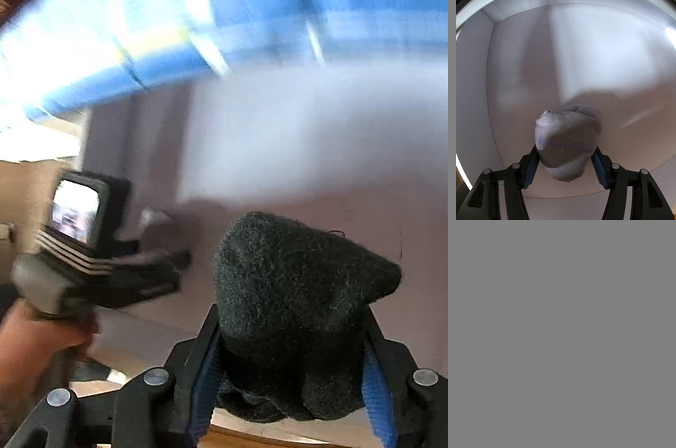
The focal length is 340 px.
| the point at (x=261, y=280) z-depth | 9.5cm |
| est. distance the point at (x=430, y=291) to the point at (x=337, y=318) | 21.5cm |
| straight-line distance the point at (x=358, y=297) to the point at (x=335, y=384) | 3.0cm |
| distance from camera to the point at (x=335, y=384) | 9.3cm |
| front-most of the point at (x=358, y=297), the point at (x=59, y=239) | the point at (x=358, y=297) |
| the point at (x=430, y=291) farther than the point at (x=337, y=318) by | 15.7cm |
